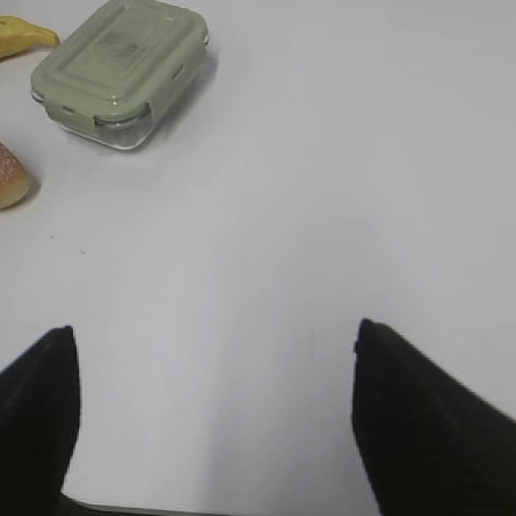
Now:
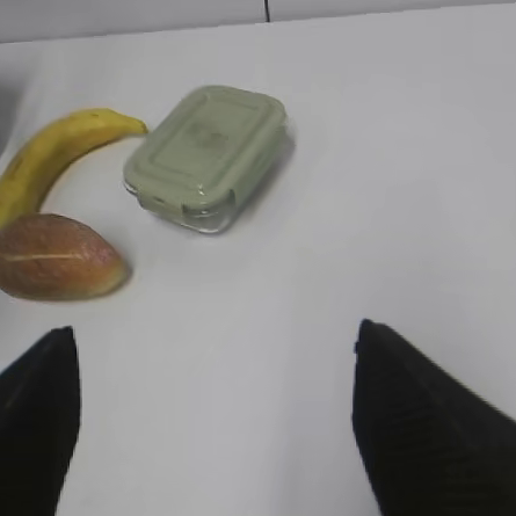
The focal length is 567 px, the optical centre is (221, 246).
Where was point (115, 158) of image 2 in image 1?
[24, 69]
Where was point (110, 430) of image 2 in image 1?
[10, 344]
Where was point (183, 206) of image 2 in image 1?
[95, 118]
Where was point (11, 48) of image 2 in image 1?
out of view
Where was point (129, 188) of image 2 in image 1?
[36, 97]
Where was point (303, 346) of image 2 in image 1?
[214, 263]
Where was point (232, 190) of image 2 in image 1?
[148, 104]
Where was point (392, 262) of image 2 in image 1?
[305, 185]
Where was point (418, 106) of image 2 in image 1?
[339, 36]
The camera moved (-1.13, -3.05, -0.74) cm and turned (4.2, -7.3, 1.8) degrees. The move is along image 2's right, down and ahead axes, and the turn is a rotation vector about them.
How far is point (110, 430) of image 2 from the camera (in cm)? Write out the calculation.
Same point in image 1: (10, 344)
Lens distortion: small
Corrected for the turn = (10, 344) rotated by (-4.2, 7.3, -1.8) degrees = (90, 388)
Disparity in y = 388 - 430 = -42 px
Pixels from centre = 388 - 246 = 142 px
Depth = (focal length * move down - pixels from centre * move ahead) / disparity = (567 * (-3.05) - 142 * (-0.74)) / (-42) = (-1729.35 - (-105.08)) / (-42) = -1624.27 / (-42) = 38.7 cm
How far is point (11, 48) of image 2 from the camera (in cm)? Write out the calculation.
Same point in image 1: out of view, so can't triangulate
Estimated depth: about 74.3 cm
